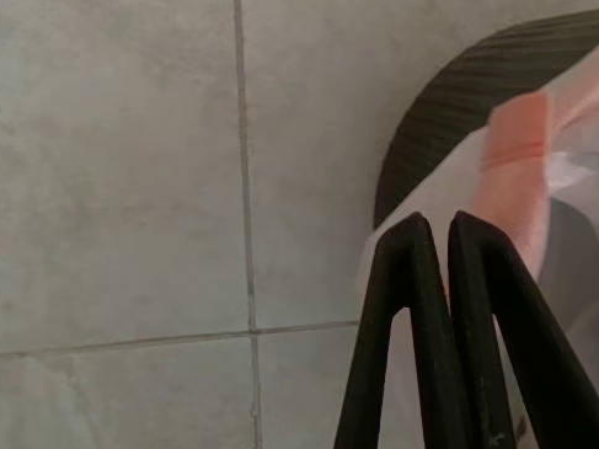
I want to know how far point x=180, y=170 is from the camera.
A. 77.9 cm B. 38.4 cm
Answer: B.
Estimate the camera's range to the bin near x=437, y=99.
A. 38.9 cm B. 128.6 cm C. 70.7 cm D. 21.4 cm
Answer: A.
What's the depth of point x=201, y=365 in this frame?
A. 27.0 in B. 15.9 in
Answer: B.
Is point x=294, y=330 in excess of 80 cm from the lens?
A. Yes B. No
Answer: B.
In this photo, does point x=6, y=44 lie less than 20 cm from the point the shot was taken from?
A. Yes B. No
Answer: B.
